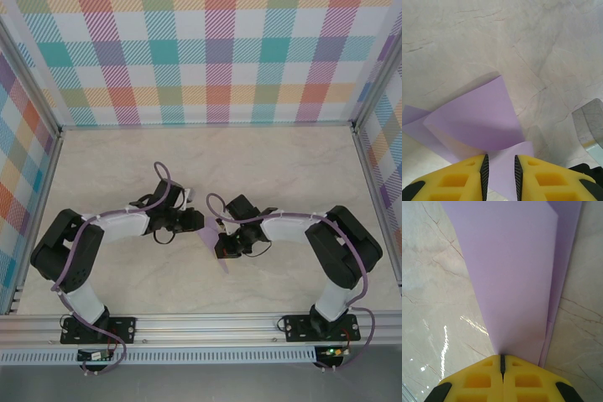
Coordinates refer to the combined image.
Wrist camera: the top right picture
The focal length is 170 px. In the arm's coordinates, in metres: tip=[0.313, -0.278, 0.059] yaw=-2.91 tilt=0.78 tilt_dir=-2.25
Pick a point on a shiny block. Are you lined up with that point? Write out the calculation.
Shiny block: pixel (597, 125)
Where the gripper would land, going straight down: (475, 150)
Error right in the picture ≈ 0.055 m
Error up in the picture ≈ 0.019 m
Picture right, in the arm's axes = (cos(yaw), sin(yaw)) = (cos(-2.91), sin(-2.91)) = (-0.973, -0.230)
Picture up, in the arm's axes = (-sin(yaw), cos(yaw)) = (0.230, -0.973)
Move = error right × picture right + error up × picture up = 0.055 × (-0.973, -0.230) + 0.019 × (0.230, -0.973) = (-0.049, -0.031) m
New position = tip + move = (0.313, -0.278) + (-0.049, -0.031) = (0.264, -0.309) m
Distance to move = √((-0.049)² + (-0.031)²) = 0.058 m
Lined up (within 0.02 m)? 0.058 ≥ 0.02, so no
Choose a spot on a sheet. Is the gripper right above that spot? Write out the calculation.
Sheet: pixel (478, 121)
Where the gripper would land, going straight down: (475, 150)
Error right in the picture ≈ 0.007 m
Error up in the picture ≈ 0.019 m
Picture right, in the arm's axes = (cos(yaw), sin(yaw)) = (cos(-2.91), sin(-2.91)) = (-0.973, -0.230)
Picture up, in the arm's axes = (-sin(yaw), cos(yaw)) = (0.230, -0.973)
Move = error right × picture right + error up × picture up = 0.007 × (-0.973, -0.230) + 0.019 × (0.230, -0.973) = (-0.002, -0.020) m
New position = tip + move = (0.313, -0.278) + (-0.002, -0.020) = (0.311, -0.298) m
Distance to move = √((-0.002)² + (-0.020)²) = 0.02010 m
Lined up (within 0.02 m)? 0.02010 ≥ 0.02, so no
